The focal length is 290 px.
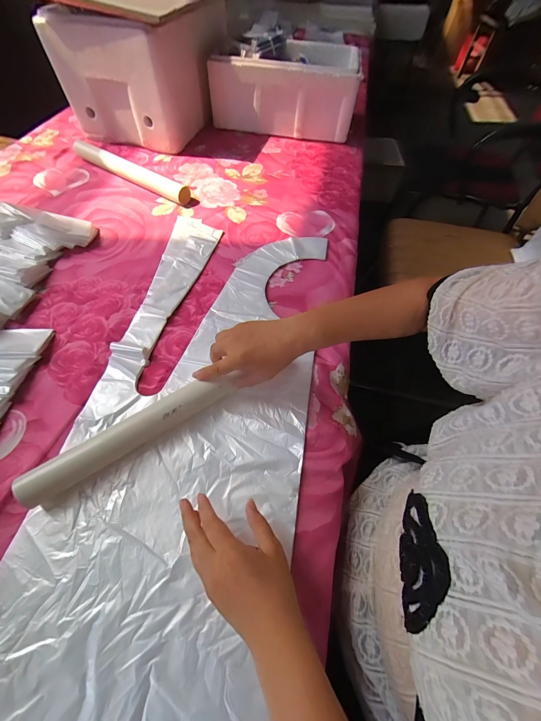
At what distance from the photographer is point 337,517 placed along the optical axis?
354 millimetres

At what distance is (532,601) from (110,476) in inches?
15.50

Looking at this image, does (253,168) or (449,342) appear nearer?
(449,342)

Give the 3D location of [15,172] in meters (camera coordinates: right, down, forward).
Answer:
(-0.598, -0.441, 0.667)

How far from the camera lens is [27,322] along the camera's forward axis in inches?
18.45

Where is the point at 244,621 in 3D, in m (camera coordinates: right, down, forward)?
(-0.022, 0.221, 0.246)

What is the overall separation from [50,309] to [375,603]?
0.62 meters

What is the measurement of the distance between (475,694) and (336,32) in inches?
93.80

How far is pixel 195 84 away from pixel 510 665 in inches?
42.21

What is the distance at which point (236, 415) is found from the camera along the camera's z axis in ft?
1.32

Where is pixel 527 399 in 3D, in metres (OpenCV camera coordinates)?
(0.198, 0.030, 0.226)

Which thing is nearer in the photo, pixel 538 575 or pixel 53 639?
pixel 538 575

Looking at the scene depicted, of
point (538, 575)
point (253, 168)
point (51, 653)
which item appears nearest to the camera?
point (538, 575)

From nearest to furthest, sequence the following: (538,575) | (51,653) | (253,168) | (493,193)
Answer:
(538,575) < (51,653) < (253,168) < (493,193)

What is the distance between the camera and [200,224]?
0.61m

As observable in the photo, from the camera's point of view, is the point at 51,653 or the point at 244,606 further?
the point at 51,653

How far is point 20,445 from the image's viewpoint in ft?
1.22

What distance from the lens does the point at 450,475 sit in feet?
0.81

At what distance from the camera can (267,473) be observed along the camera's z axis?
0.37 m

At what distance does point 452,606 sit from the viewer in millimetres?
203

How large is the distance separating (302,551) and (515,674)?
0.20m

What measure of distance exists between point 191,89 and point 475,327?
2.829 ft

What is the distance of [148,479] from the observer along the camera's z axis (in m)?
0.36
